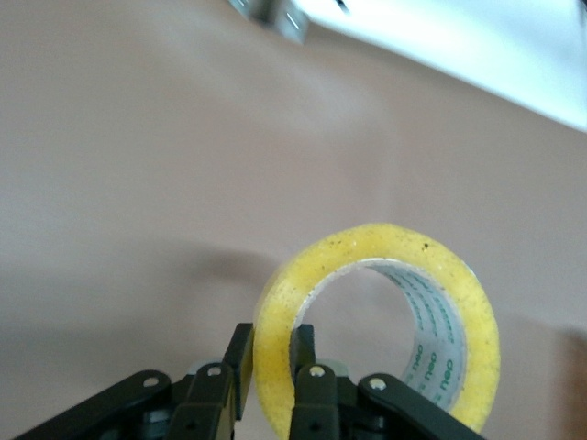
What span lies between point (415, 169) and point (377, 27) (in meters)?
0.154

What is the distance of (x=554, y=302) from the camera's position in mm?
402

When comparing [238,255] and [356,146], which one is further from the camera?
[356,146]

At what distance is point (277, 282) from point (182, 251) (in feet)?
0.514

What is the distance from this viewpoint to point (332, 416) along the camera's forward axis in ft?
0.292

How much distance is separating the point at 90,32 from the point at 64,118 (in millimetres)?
81

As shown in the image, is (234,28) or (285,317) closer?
(285,317)

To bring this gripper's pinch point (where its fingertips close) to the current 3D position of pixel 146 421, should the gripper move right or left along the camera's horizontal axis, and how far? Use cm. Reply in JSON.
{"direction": "left", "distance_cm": 3.4}

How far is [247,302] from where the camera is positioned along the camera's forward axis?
0.298 meters

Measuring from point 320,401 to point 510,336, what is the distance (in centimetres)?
36.0

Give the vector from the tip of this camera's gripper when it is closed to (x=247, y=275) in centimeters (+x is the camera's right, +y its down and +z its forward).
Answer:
(-3.1, -1.9, 13.7)

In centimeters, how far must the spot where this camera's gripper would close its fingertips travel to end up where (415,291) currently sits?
7.9

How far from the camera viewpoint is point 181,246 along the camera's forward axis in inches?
11.38

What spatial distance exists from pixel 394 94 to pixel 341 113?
71mm

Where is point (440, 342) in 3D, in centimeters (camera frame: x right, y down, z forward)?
(7.2, 5.9, 17.6)

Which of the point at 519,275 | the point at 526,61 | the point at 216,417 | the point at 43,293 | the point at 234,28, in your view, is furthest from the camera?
the point at 526,61

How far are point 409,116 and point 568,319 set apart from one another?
0.295m

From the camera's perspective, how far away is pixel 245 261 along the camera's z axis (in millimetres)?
303

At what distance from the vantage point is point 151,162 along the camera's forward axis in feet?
0.961

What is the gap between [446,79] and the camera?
411 mm

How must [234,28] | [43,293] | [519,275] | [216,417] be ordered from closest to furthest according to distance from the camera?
[216,417] → [43,293] → [234,28] → [519,275]

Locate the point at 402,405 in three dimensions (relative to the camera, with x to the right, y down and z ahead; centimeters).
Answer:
(3.0, 5.2, 10.0)

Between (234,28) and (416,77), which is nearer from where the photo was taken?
(234,28)

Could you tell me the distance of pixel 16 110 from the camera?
268 millimetres

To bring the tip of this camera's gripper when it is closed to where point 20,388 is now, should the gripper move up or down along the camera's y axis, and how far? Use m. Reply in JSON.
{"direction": "down", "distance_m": 0.049}

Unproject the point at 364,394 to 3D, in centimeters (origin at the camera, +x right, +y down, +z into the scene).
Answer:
(2.1, 5.2, 10.8)

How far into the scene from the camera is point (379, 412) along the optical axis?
4.07 inches
